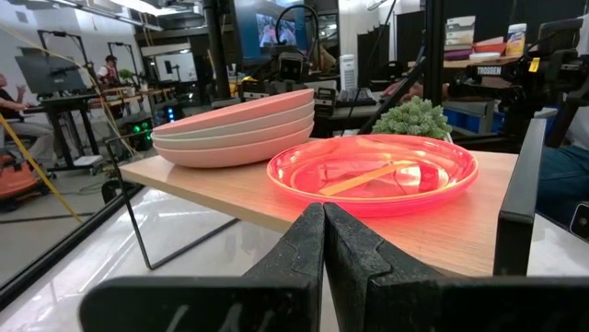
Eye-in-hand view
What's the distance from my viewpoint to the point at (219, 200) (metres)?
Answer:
The depth is 0.234 metres.
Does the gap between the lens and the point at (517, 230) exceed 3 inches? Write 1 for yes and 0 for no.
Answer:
1
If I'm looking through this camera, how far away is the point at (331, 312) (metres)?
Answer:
That's 0.307 metres.
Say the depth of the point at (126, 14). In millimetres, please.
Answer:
The camera is 4187 millimetres from the point at (126, 14).
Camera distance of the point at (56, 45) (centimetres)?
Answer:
Somewhere near 353.0 centimetres.
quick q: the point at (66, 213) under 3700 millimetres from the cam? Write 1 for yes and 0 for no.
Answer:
1
